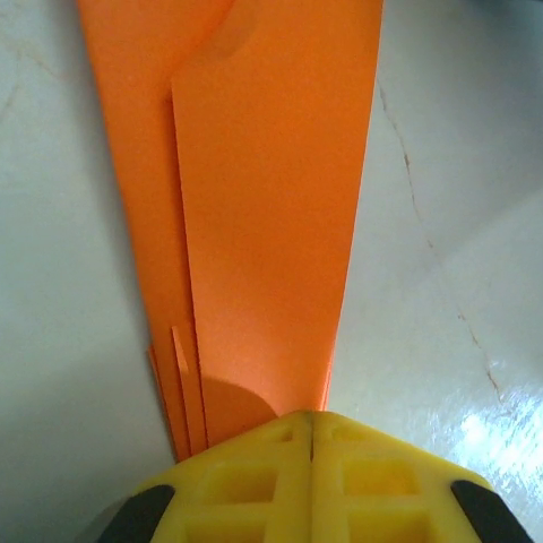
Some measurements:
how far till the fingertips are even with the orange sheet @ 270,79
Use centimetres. 2.0 cm.
